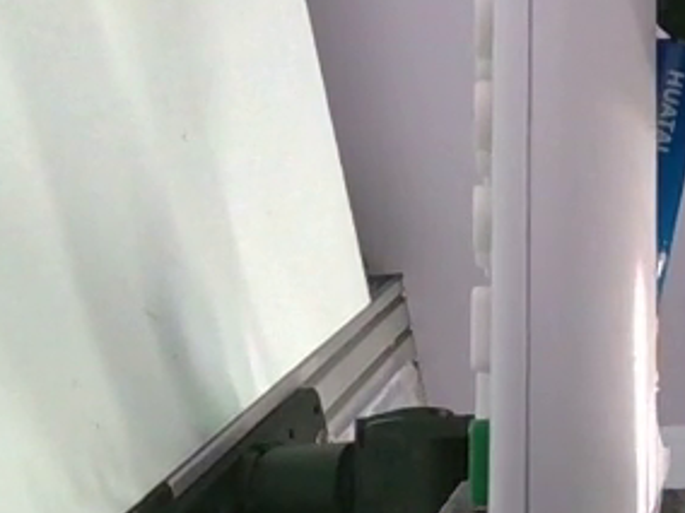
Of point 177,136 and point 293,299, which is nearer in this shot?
point 177,136

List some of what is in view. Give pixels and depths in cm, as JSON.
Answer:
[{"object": "white remote control", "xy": [558, 273], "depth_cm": 10.3}]

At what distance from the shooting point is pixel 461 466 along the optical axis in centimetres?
53.5

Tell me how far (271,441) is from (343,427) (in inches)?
5.22

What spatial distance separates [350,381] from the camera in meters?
0.775

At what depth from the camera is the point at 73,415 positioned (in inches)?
19.60

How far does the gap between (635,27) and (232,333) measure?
21.18 inches

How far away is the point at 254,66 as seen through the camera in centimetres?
70.3

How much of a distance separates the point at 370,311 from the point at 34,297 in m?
0.368

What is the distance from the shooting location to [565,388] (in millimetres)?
101

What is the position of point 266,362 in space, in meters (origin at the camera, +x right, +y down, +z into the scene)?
(-0.044, 0.067, 0.669)

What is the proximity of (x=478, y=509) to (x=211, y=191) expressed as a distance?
0.525 metres

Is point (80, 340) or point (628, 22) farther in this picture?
point (80, 340)

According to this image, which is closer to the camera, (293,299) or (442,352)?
(293,299)

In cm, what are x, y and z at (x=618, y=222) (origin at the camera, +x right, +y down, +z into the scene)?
(2.8, -0.4, 10.4)

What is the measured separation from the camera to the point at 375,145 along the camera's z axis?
858 millimetres

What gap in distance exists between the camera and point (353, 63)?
2.778 feet

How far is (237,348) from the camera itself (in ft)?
2.096
